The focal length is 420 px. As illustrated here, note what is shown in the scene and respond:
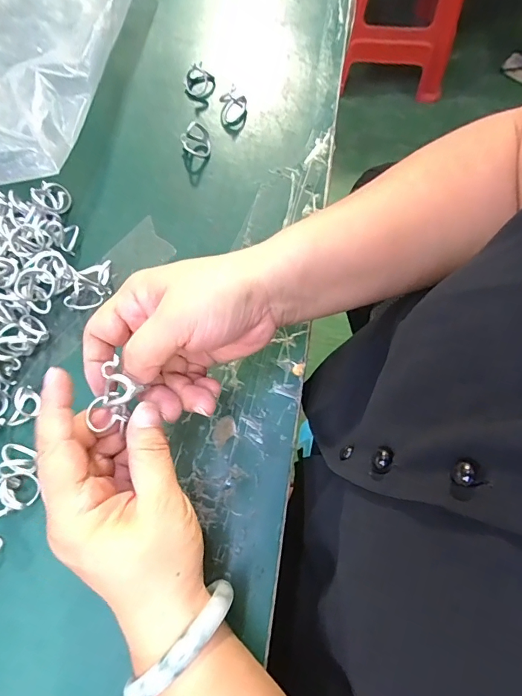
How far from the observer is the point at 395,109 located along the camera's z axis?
55.91 inches

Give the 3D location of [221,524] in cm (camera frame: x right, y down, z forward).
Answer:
(-2.6, 11.5, 27.0)

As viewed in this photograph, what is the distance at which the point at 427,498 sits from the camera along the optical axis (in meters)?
0.168

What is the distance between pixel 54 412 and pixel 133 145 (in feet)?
0.936

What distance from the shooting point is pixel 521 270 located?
185 mm

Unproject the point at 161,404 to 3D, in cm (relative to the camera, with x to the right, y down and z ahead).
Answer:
(-5.5, 3.2, 23.2)

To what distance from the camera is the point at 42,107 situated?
1.012ft

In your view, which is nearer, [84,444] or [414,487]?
[414,487]

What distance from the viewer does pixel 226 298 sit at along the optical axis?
0.218 metres

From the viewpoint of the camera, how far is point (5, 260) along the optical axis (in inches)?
12.26

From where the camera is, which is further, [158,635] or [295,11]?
[295,11]

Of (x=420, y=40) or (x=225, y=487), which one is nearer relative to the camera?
(x=225, y=487)

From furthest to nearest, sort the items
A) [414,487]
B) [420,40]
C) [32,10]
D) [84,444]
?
1. [420,40]
2. [32,10]
3. [84,444]
4. [414,487]

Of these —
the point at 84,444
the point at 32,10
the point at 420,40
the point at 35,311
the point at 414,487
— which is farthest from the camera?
the point at 420,40

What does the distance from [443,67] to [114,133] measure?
4.428ft

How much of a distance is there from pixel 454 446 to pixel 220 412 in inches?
6.43

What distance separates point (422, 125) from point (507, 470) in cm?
153.1

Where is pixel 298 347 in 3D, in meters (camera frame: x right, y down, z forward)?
(0.027, 0.000, 0.312)

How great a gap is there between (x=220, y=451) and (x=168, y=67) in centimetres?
37.1

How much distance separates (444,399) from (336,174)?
4.184 feet

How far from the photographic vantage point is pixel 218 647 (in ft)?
0.654

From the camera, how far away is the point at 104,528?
190mm

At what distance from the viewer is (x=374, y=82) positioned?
1367mm
